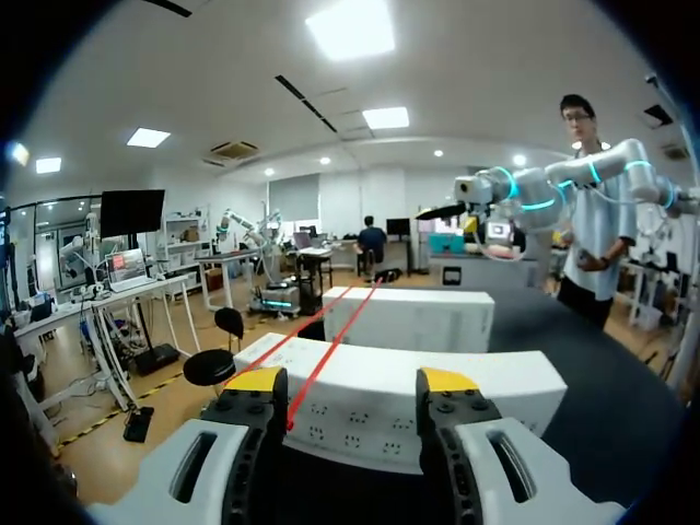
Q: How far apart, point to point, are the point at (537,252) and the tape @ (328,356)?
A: 2.805 metres
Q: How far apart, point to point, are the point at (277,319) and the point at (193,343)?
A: 1.051 metres
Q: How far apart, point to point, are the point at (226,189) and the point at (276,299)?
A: 3.694 metres
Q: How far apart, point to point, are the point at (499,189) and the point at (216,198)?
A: 5.420 metres
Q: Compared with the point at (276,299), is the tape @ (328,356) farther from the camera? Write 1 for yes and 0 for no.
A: 0
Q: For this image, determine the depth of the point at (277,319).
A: 2.591 metres
